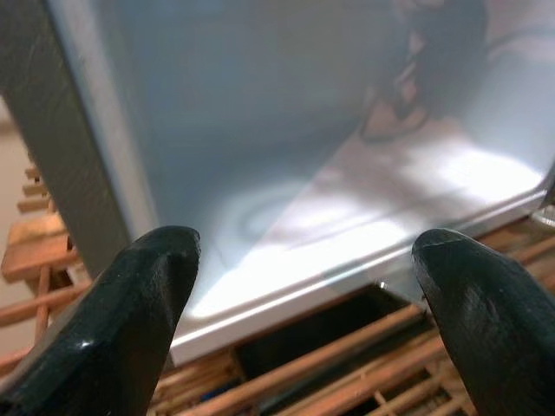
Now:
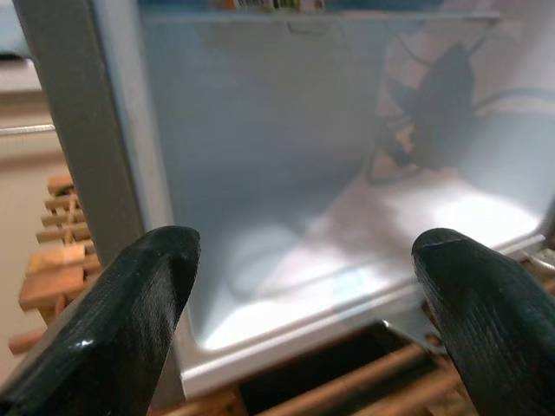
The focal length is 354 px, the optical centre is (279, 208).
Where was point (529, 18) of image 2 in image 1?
out of view
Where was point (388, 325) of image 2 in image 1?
[383, 286]
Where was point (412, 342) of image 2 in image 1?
[409, 303]
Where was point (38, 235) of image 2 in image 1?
[20, 204]
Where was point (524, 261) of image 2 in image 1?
[524, 218]
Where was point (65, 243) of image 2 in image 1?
[48, 212]
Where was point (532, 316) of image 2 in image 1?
on the gripper
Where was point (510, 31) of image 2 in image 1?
out of view
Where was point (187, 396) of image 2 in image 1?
[178, 363]
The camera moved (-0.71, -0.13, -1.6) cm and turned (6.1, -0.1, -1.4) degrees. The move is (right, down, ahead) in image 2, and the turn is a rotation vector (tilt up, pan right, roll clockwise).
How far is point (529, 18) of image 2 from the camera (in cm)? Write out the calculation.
Same point in image 1: out of view, so can't triangulate
Depth ≈ 30.7 cm
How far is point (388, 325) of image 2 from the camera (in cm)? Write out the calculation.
Same point in image 1: (383, 286)
Lens distortion: small
With the camera's turn undone = (383, 286) rotated by (-6.1, 0.1, 1.4) degrees = (384, 329)
Disparity in x = 384 − 388 = -4 px, too small to triangulate
Depth ≈ 28.1 cm
